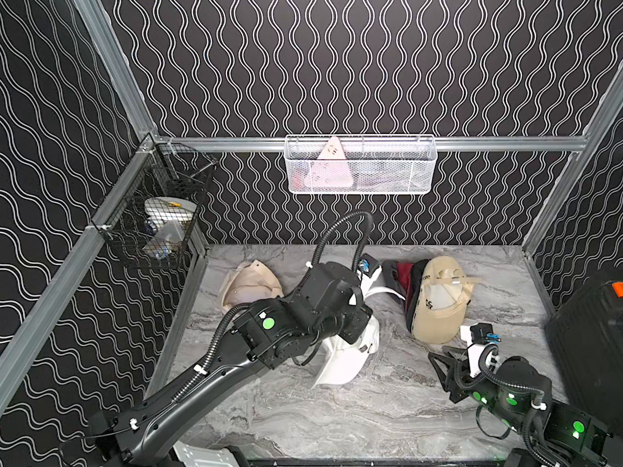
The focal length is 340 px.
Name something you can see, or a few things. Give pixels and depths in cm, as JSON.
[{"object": "black plastic tool case", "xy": [609, 338], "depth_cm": 75.6}, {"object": "pink triangular card", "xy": [326, 174], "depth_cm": 89.4}]
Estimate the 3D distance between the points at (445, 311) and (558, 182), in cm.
53.7
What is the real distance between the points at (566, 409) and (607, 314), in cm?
36.7
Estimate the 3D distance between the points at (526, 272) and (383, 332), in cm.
55.7
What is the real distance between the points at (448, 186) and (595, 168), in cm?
39.3
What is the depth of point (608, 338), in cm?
75.8
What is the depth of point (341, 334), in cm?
59.4
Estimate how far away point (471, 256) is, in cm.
121.0
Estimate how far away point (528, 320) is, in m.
1.04
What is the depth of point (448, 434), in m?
0.84
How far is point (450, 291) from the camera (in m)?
1.03
